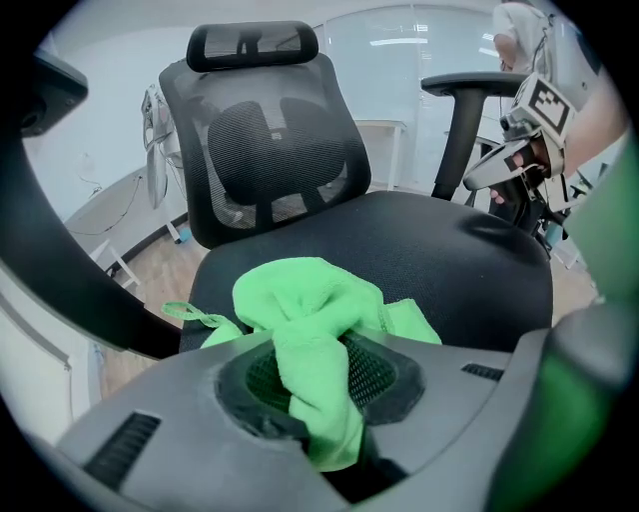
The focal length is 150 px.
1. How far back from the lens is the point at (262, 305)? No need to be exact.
11 centimeters
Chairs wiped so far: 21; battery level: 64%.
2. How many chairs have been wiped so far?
21 chairs have been wiped so far.
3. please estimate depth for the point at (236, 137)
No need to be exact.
26 centimeters
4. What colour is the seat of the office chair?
Black
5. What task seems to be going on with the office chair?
Someone seems to be wiping the chair with a cloth held in a gripper.
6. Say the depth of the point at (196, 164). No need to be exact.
23 centimeters
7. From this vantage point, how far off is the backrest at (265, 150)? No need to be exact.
29 centimeters
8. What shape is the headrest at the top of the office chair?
A rounded rectangle
